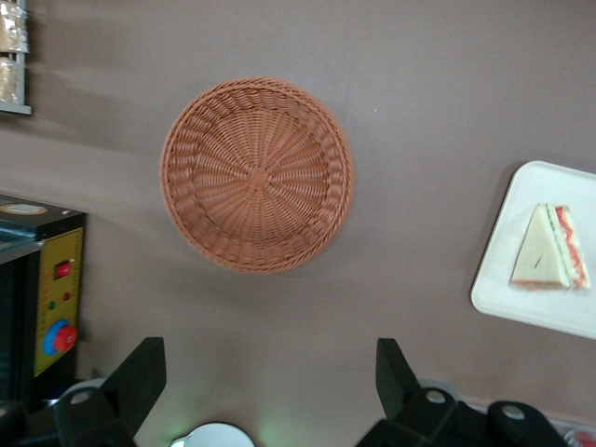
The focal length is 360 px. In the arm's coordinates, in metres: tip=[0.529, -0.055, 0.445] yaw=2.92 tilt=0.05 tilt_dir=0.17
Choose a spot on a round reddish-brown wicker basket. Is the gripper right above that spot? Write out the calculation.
Round reddish-brown wicker basket: at (257, 169)
Spot straight below the gripper: (303, 211)
Gap right in the image ≈ -0.075 m
Gap up in the image ≈ 0.067 m
Image right, in the arm's axes = (cos(yaw), sin(yaw)) = (cos(2.92), sin(2.92)) = (-0.976, 0.220)
Image up, in the arm's axes = (-sin(yaw), cos(yaw)) = (-0.220, -0.976)
Move = gap right * image right + gap up * image up = -0.075 * (-0.976, 0.220) + 0.067 * (-0.220, -0.976) = (0.058, -0.082) m
New position = tip + move = (0.529, -0.055) + (0.058, -0.082) = (0.587, -0.137) m
Length of the move = sqrt(0.058^2 + (-0.082)^2) = 0.100 m
Lined up (within 0.02 m)? 0.100 >= 0.02, so no
